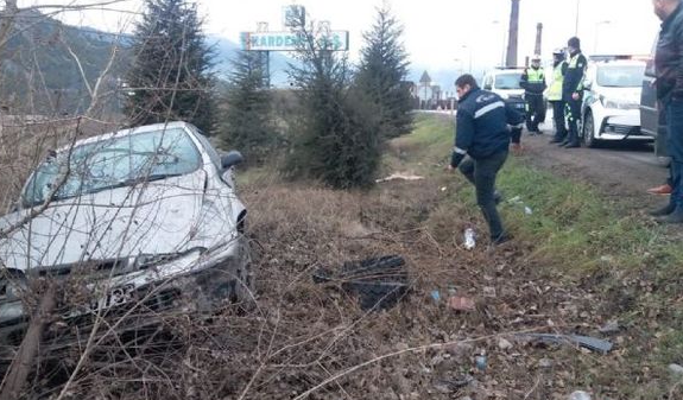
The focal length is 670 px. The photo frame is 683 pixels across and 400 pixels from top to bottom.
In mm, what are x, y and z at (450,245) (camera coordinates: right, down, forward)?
(1164, 481, 7085)

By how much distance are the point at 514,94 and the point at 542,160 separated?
8742 mm

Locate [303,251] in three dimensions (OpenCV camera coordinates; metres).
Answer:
(-0.37, 0.50, 6.56)

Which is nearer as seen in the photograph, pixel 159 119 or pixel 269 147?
pixel 159 119

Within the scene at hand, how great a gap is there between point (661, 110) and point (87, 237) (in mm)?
4971

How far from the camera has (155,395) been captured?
3559 millimetres

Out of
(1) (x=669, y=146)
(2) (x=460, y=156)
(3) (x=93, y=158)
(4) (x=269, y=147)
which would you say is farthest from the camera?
(4) (x=269, y=147)

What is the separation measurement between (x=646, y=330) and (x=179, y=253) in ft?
10.2

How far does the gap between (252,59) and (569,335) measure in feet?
46.1

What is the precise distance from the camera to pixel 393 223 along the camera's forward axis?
29.6 feet

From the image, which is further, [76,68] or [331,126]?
[331,126]

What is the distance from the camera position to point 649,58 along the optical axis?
22.1 ft

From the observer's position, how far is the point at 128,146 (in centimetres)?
460

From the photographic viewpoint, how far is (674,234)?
5462mm

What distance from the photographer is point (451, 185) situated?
11104mm

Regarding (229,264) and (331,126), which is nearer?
(229,264)

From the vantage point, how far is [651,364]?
4030 millimetres

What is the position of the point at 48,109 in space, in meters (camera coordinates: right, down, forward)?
(-1.62, -0.50, 3.69)

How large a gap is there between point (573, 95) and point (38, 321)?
990 centimetres

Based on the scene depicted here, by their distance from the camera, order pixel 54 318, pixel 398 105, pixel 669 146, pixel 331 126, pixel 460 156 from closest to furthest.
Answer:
pixel 54 318 → pixel 669 146 → pixel 460 156 → pixel 331 126 → pixel 398 105

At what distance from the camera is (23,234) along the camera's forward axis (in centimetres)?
366

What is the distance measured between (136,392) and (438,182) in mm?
9139

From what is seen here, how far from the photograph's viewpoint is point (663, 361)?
158 inches
